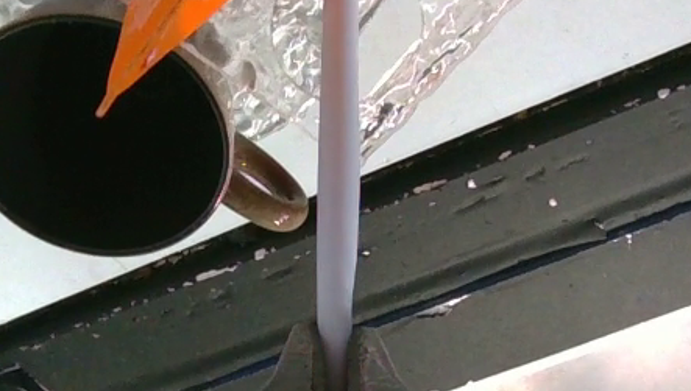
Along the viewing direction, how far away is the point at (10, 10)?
24.0 cm.

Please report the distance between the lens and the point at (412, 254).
30.1 cm.

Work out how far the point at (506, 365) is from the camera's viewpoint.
33.5 cm.

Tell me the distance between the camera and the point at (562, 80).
26.9 cm.

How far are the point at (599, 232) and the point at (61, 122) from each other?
22.6 cm.

